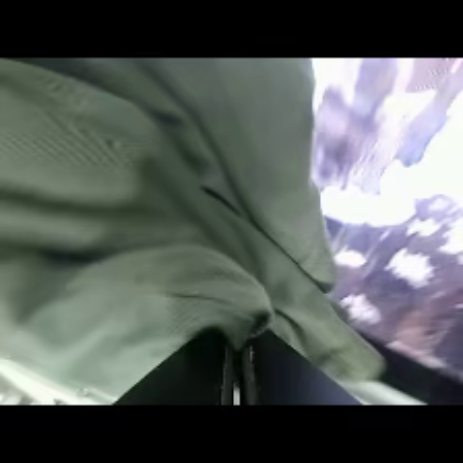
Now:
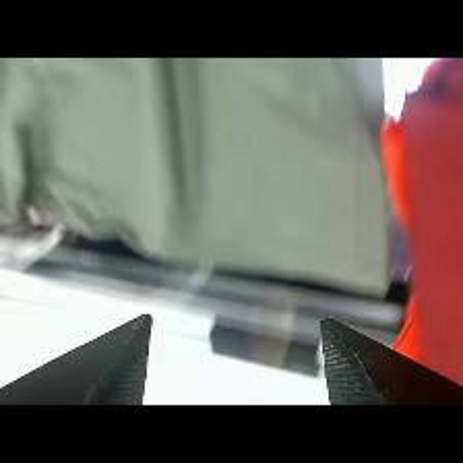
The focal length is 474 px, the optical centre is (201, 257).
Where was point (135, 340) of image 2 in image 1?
on the gripper
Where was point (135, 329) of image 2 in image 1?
on the gripper
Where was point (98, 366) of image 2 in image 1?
on the gripper
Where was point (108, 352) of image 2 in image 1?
on the gripper
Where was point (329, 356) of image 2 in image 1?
on the gripper
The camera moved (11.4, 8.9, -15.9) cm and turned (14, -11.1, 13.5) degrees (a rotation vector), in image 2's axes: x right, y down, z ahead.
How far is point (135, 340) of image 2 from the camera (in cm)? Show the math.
Match in image 1: it moves with the camera, so can't triangulate
Depth ≈ 14.5 cm
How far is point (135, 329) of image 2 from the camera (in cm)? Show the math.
Match in image 1: it moves with the camera, so can't triangulate
Depth ≈ 14.9 cm
